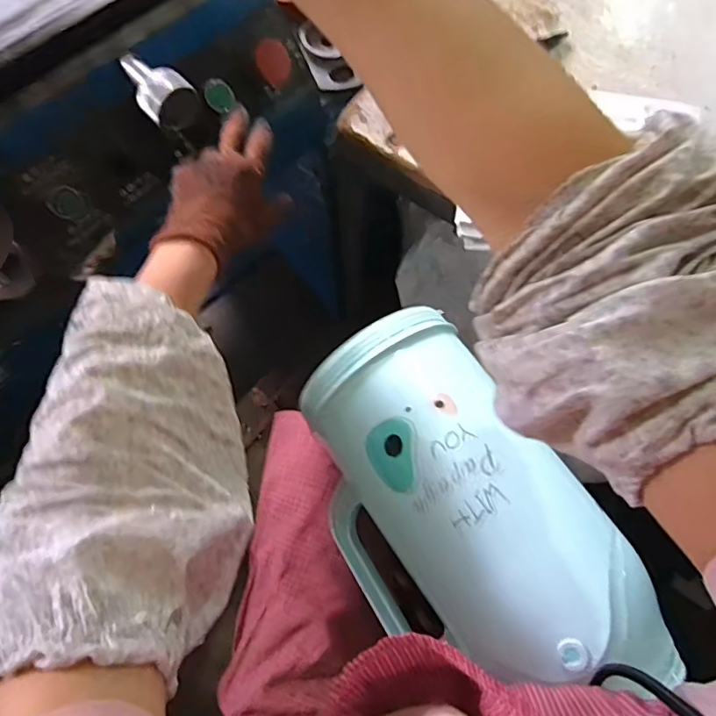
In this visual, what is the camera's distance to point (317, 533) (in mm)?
479

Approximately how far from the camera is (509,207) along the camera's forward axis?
22.3 cm

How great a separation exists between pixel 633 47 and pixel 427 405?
57.3 centimetres

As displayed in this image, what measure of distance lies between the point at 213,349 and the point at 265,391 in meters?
0.708

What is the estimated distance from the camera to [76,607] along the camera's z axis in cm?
22.5

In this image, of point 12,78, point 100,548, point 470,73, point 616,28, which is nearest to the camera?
point 470,73

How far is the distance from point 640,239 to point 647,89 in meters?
0.578

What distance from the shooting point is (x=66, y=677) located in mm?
206

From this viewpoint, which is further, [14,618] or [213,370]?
[213,370]

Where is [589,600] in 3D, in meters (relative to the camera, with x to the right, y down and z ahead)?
(0.148, 0.155, 0.345)

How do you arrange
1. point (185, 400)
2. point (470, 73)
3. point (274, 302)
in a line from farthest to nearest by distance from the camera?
1. point (274, 302)
2. point (185, 400)
3. point (470, 73)

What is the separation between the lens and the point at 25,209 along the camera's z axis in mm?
477

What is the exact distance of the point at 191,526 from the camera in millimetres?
269

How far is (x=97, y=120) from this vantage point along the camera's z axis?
500mm

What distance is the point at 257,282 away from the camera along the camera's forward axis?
125.8 cm

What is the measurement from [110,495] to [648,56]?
2.479 feet

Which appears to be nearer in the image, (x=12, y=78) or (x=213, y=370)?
(x=213, y=370)

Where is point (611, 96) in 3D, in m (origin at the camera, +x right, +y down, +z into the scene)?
(0.288, -0.297, 0.614)

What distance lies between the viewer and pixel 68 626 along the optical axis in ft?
0.721

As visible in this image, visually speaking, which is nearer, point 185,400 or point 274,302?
point 185,400

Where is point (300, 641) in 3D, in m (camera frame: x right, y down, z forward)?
(-0.049, 0.241, 0.459)

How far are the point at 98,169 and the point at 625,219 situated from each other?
19.10 inches

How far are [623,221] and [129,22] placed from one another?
49.3 cm
